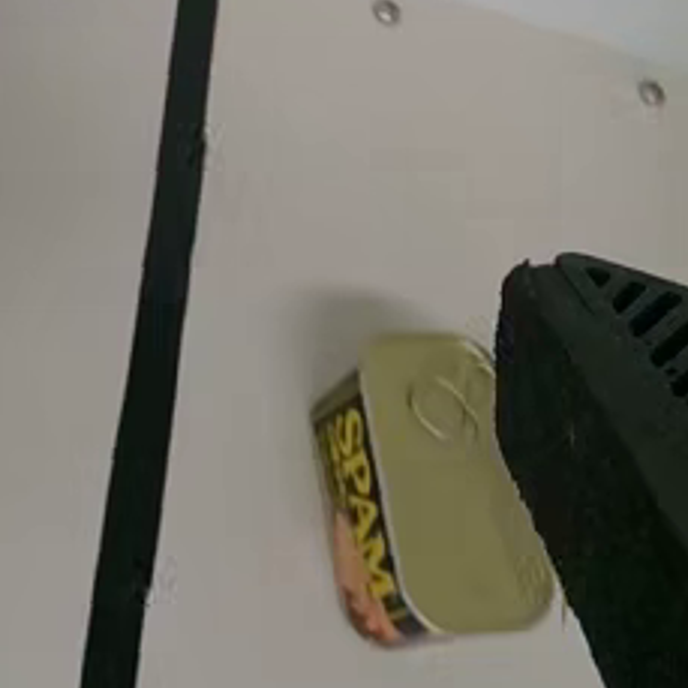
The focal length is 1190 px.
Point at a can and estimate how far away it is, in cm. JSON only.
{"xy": [434, 542], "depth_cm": 37.6}
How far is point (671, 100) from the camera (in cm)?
57.2
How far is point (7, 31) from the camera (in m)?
0.47
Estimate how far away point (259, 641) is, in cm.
39.2
